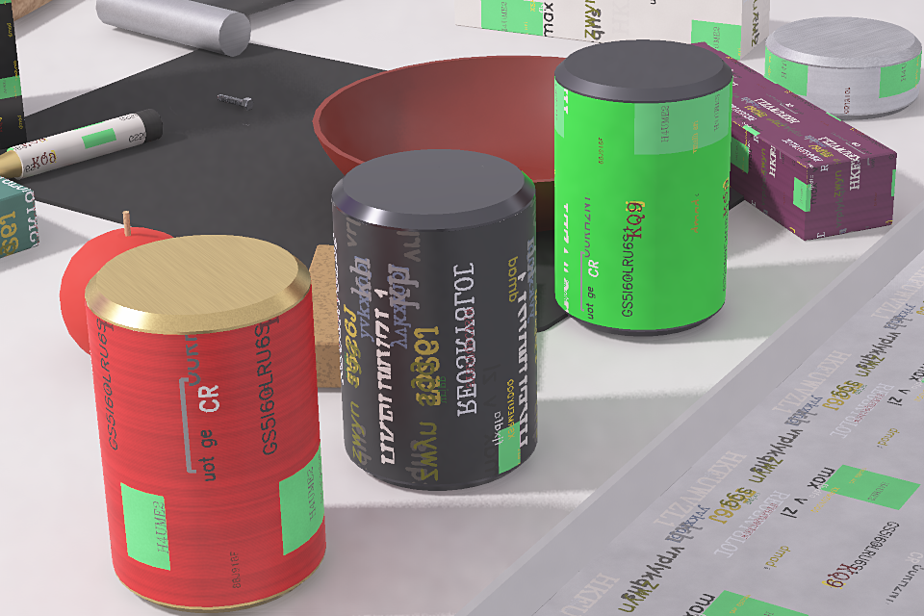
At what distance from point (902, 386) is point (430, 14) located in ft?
3.95

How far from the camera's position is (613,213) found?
867 millimetres

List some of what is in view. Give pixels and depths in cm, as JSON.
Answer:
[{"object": "marker", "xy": [81, 144], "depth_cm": 109.0}]

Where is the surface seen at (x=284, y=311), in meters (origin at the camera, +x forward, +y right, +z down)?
(0.673, -0.057, 0.001)

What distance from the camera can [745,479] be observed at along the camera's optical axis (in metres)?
2.20

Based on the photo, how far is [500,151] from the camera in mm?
1082

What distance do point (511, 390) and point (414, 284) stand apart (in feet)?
0.20

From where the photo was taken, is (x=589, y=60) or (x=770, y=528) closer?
(x=589, y=60)

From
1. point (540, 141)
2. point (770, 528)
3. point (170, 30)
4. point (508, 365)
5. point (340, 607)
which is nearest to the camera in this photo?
point (340, 607)

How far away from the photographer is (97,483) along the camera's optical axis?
0.79m

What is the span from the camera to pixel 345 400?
0.79 m

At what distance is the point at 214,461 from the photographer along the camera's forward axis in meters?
0.68

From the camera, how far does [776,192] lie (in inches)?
39.51

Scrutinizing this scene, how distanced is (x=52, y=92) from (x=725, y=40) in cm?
39.3

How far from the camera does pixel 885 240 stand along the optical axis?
0.99 m

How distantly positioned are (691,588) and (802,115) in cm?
104.1

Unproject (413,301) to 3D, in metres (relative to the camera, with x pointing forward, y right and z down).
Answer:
(0.743, -0.017, -0.002)

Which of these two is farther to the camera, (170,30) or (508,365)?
(170,30)
